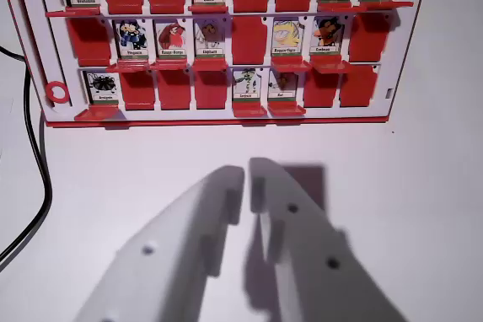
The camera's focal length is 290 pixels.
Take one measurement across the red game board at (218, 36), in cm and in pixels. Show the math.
Actual span ≈ 31.4 cm
Opposite edges: (19, 36), (410, 36)
Span in pixels = 410 - 19 = 391 px
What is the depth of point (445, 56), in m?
0.30
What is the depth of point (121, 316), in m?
0.06
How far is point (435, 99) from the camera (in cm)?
28.2
